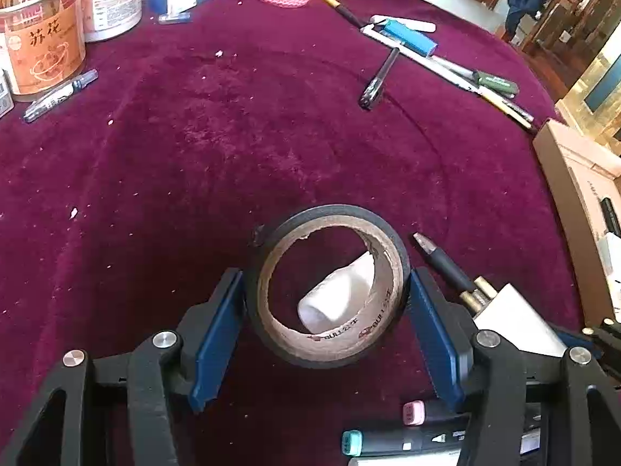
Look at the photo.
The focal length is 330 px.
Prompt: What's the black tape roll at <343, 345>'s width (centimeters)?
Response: 5.7 cm

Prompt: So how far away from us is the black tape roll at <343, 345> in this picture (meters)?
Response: 0.108 m

